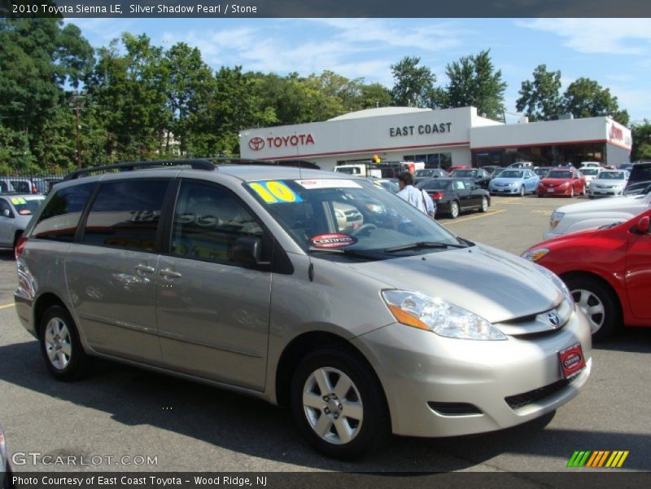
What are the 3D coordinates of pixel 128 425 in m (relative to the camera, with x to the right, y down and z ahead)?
(-1.42, 1.30, 4.61)

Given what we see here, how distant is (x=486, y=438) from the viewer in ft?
13.5

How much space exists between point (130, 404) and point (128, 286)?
956 mm

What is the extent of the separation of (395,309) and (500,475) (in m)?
1.11

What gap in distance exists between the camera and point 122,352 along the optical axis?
507 centimetres

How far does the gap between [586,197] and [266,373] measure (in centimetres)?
3227

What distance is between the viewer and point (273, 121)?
6625 cm

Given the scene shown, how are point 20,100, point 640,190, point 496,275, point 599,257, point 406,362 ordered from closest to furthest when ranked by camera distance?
point 406,362 < point 496,275 < point 599,257 < point 640,190 < point 20,100

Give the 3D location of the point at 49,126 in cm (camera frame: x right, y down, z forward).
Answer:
(-2423, -1031, 5603)

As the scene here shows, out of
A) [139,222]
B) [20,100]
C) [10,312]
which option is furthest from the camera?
[20,100]

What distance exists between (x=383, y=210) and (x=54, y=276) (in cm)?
296

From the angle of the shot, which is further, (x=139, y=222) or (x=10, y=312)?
(x=10, y=312)

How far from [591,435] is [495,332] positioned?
3.80 feet

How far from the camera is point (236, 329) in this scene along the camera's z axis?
421 centimetres

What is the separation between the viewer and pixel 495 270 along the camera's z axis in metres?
4.25

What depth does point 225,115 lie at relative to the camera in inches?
2360

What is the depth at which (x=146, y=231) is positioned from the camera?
195 inches

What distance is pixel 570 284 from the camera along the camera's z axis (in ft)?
20.7

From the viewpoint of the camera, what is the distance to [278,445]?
13.6ft

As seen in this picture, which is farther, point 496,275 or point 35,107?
point 35,107

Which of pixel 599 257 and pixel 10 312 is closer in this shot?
pixel 599 257

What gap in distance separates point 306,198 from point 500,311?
163 cm

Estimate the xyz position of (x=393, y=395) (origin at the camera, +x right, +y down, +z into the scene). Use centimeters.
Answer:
(38, 84, 356)
